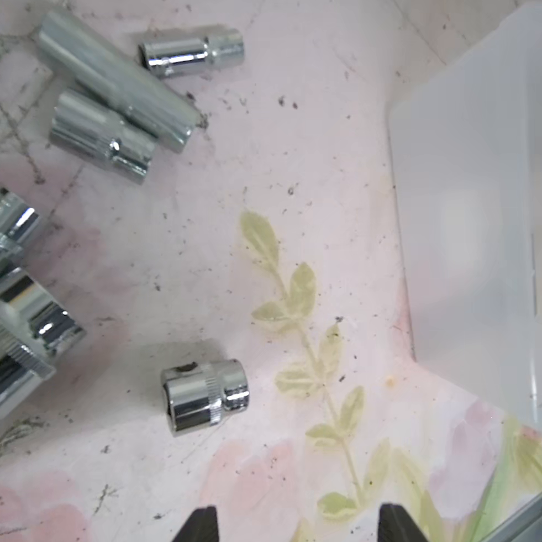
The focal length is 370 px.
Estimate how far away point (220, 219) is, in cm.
15.3
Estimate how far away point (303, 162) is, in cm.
16.7
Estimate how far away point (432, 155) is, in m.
0.164
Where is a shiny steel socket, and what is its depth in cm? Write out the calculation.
Position in the image: (207, 389)
Edges: (166, 403), (247, 383)
Span in pixels = sqrt((247 - 166)^2 + (403 - 383)^2) = 83 px
Real span ≈ 3.0 cm
Distance = focal length * real span / span in pixels = 370 * 3.0 / 83 = 13.4 cm
